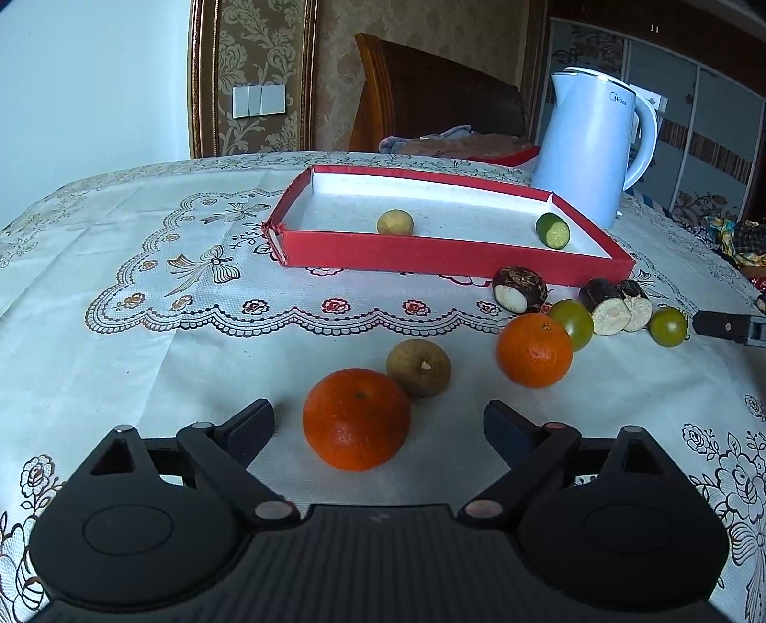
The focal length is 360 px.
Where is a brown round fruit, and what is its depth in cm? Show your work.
Pixel: (419, 367)
Edge pixels: (396, 345), (444, 390)
Size in pixels = √((444 − 396)² + (390 − 345)²) = 66 px
True size ≈ 3.3 cm
Distance from the camera = focal length × true size / size in pixels = 360 × 3.3 / 66 = 18.0 cm
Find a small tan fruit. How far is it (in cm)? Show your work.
Pixel: (395, 222)
Edge pixels: (377, 221), (413, 223)
Size in pixels = √((413 − 377)² + (223 − 221)²) = 36 px
True size ≈ 3.2 cm
Distance from the camera = focal length × true size / size in pixels = 360 × 3.2 / 36 = 32.0 cm
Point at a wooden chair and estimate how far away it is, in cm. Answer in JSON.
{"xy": [430, 96], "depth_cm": 132.4}
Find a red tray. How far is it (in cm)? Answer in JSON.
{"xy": [450, 256], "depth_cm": 26.1}
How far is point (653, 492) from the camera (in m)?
0.053
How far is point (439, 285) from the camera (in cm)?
26.4
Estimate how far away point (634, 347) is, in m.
0.226
